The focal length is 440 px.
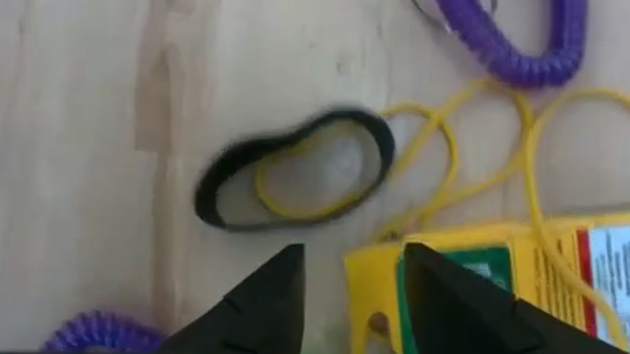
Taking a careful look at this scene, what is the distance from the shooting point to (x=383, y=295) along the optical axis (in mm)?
118

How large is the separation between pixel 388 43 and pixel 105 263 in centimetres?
10.8

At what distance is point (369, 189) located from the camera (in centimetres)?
13.3

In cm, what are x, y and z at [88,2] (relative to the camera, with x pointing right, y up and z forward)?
(-6.7, 5.2, 13.1)

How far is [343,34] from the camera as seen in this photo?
136 mm

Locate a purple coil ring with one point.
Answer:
(518, 7)

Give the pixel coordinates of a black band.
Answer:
[301,185]

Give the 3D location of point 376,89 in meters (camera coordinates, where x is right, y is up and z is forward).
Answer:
(0.019, 0.027, 0.136)

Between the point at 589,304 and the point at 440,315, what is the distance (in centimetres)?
7.1

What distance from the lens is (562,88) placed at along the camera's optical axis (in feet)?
0.457

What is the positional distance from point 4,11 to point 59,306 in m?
0.088

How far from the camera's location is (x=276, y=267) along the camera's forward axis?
0.292 feet

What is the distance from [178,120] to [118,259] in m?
0.044

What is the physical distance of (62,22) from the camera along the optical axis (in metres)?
0.130

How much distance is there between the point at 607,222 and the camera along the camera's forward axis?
0.421 ft

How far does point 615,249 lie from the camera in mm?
128
